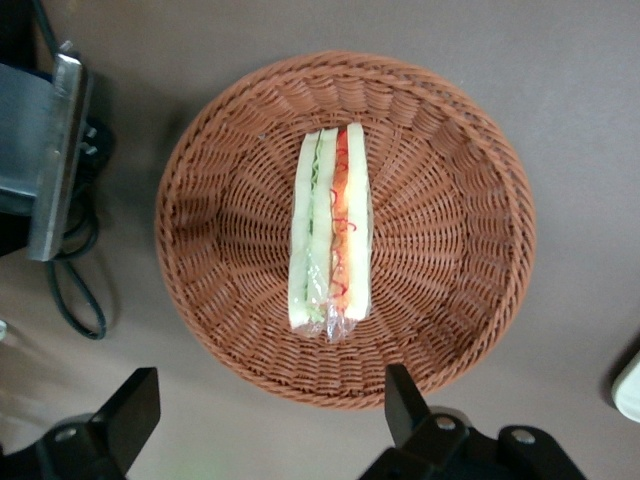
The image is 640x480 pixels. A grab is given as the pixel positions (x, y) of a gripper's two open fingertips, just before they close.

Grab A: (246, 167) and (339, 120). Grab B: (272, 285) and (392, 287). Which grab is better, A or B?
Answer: B

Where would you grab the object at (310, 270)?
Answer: [[280, 271], [380, 265]]

